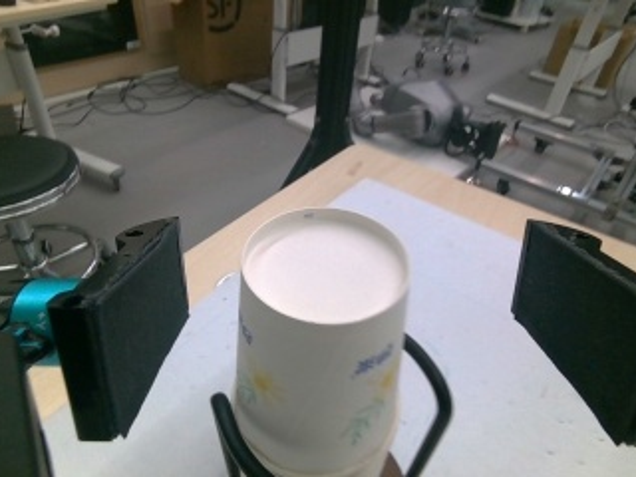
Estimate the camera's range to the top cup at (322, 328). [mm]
Approx. 124mm.
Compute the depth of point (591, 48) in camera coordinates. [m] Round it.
Approx. 2.24m.
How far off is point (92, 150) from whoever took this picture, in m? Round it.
Approx. 1.78m.
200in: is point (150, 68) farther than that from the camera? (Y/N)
N.
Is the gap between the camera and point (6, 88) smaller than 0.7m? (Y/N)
N.
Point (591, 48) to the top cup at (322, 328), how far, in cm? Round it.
Approx. 273cm.
